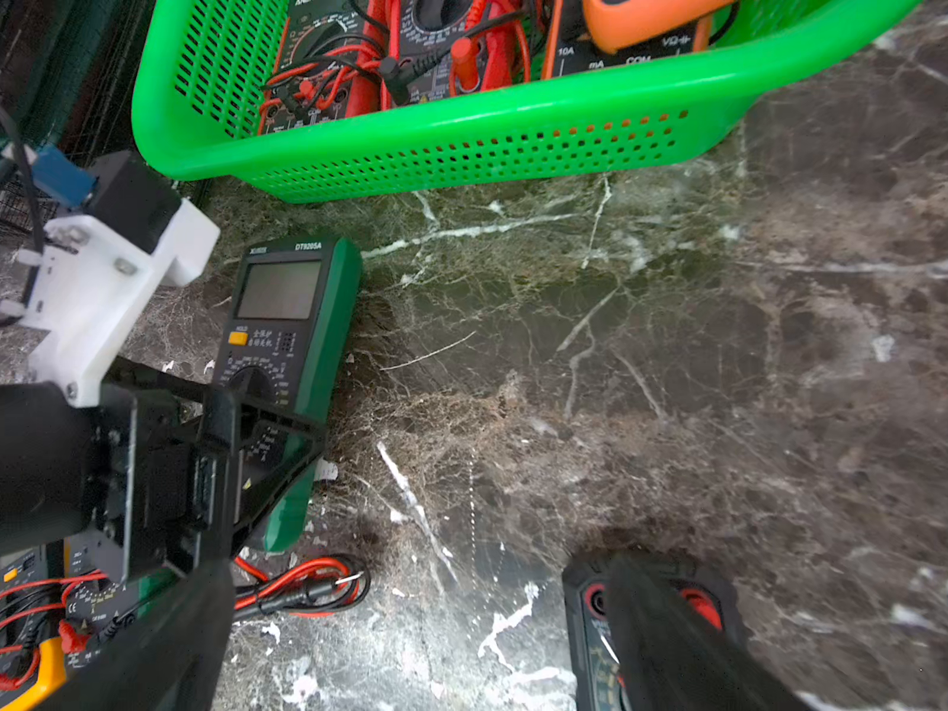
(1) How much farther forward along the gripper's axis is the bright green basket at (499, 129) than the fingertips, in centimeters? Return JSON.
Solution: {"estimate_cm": 11.6}
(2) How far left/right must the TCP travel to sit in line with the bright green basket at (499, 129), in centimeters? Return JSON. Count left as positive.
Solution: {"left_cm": -3.1}
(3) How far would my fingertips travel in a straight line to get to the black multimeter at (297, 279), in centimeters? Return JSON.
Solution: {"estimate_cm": 19.1}
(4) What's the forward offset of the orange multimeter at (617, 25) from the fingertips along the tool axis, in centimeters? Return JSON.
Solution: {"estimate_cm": 12.9}
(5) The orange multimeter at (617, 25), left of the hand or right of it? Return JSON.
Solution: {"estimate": "right"}
